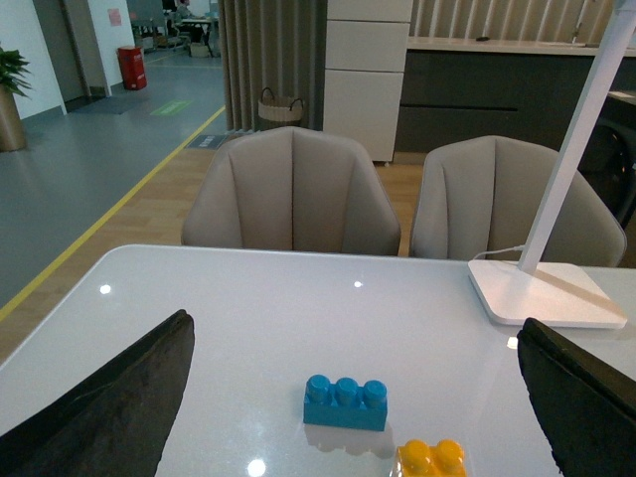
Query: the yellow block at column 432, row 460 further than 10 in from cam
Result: yes
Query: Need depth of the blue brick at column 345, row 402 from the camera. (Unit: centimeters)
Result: ~44.1 cm
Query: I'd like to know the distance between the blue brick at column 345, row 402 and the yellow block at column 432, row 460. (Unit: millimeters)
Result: ~105 mm
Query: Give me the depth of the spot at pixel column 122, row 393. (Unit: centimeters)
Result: ~7.0 cm
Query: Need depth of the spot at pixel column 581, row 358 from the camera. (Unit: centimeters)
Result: ~8.1 cm
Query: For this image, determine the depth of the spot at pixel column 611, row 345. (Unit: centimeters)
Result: ~61.4 cm
